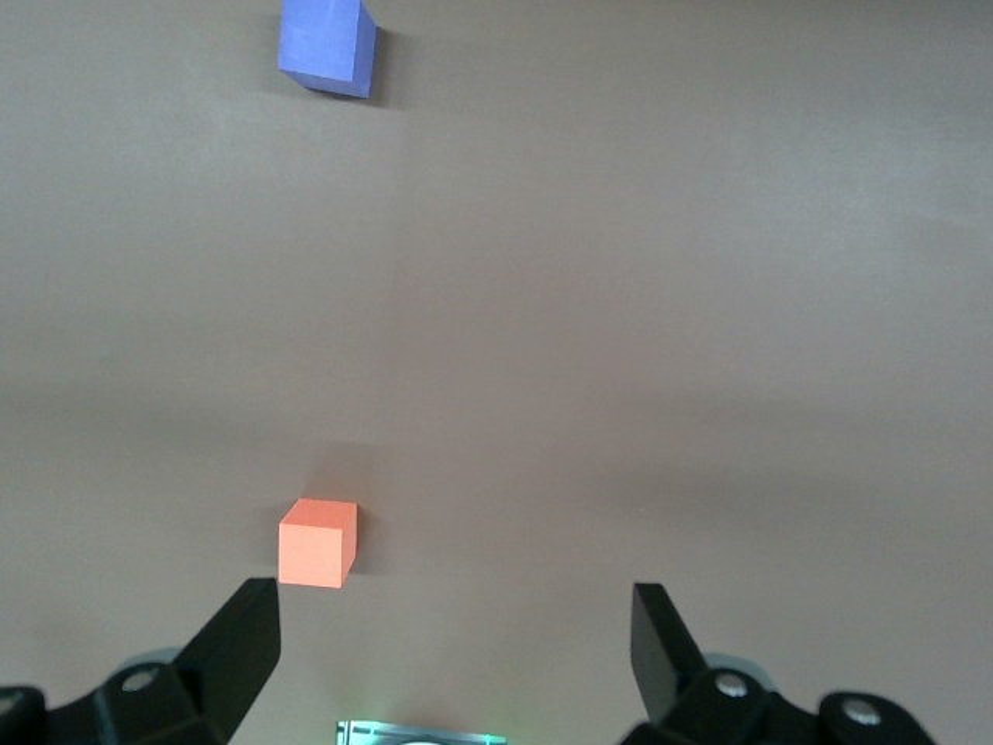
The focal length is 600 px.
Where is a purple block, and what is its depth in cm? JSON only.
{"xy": [326, 44], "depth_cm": 46.1}
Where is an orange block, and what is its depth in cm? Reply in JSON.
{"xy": [317, 544], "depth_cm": 56.4}
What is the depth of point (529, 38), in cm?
51.7
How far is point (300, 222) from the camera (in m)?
0.553
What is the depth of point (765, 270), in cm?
56.1
